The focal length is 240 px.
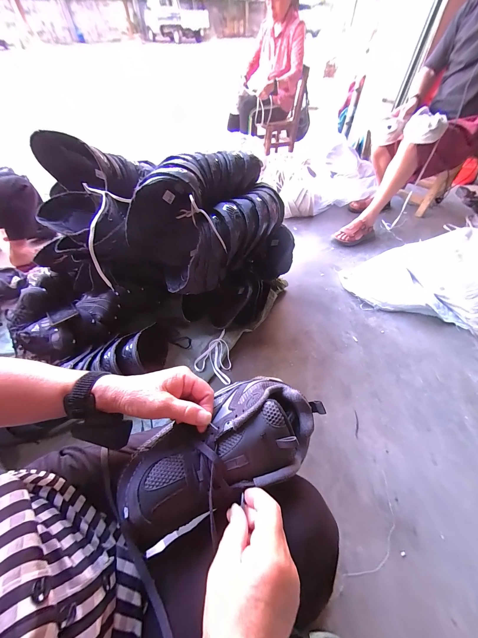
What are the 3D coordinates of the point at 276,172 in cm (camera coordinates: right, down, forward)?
(24.4, -95.7, 154.8)

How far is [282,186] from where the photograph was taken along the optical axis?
5.114ft

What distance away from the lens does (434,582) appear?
53.4 cm

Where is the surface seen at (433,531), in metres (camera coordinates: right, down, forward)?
(0.480, 0.524, 0.584)

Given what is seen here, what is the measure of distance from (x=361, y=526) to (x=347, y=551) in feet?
0.21

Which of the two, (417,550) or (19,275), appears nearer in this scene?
(417,550)

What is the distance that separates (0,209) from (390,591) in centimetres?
191.9

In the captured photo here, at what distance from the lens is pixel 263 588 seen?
0.17 metres

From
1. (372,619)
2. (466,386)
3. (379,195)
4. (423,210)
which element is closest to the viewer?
(372,619)

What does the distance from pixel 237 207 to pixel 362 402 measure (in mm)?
731

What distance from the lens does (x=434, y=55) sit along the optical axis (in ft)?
4.25

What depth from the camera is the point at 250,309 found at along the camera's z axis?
2.939ft

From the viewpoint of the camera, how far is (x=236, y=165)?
2.365 feet

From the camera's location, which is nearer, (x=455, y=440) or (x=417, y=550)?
(x=417, y=550)

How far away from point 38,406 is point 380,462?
0.81m

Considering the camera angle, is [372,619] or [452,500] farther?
[452,500]

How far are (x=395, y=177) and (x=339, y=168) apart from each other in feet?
1.62

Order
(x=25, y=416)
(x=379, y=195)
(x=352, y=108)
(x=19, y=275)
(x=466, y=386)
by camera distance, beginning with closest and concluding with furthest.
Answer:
(x=25, y=416) → (x=466, y=386) → (x=19, y=275) → (x=379, y=195) → (x=352, y=108)

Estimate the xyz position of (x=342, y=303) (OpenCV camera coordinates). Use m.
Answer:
(0.460, -0.068, 1.046)

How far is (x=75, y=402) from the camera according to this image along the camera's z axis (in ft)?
0.87

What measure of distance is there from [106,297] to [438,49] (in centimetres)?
208.1

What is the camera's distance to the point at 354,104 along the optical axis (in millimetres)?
2001

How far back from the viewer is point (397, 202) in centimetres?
159.6
